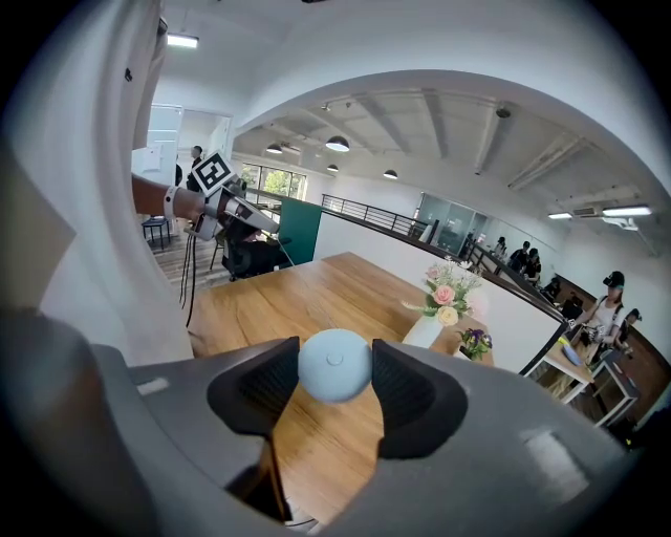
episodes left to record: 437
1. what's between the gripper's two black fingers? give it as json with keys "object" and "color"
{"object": "round, smooth thing", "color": "pale blue"}
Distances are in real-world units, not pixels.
2. Let me check the distance from the spot at 371,231 to the spot at 446,137.
4.65 metres.
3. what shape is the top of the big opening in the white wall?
it's a wide curved arch.
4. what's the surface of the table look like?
light brown wood grain
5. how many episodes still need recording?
there are 437 episodes left to record.
6. If you measured straight from the spot at 344,126 to the spot at 333,365 with a ruler, what would you get?
5.78 metres.
